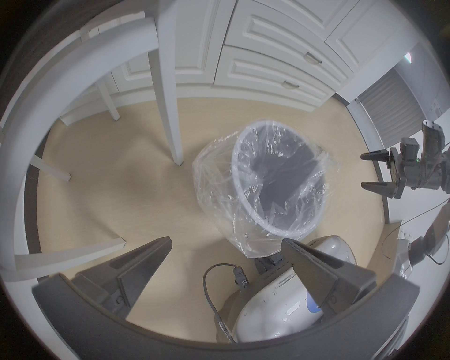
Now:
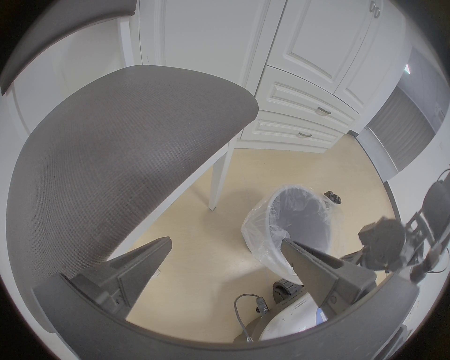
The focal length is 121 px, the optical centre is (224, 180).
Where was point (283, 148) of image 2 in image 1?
[267, 99]
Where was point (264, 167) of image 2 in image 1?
[242, 117]
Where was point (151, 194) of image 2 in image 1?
moved
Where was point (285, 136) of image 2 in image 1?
[268, 84]
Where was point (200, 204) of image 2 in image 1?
[165, 159]
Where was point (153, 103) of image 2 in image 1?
out of view
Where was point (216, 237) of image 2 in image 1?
[184, 197]
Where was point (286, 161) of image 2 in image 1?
[269, 113]
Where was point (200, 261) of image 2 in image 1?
[166, 226]
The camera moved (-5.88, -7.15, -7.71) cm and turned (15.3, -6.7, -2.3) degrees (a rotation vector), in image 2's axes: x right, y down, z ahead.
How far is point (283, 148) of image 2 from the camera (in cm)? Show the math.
Same point in image 1: (267, 99)
Lens distortion: too large to triangulate
Depth by eye ≈ 73.8 cm
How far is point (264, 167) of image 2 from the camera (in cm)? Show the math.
Same point in image 1: (242, 117)
Lens distortion: too large to triangulate
Depth by eye ≈ 65.8 cm
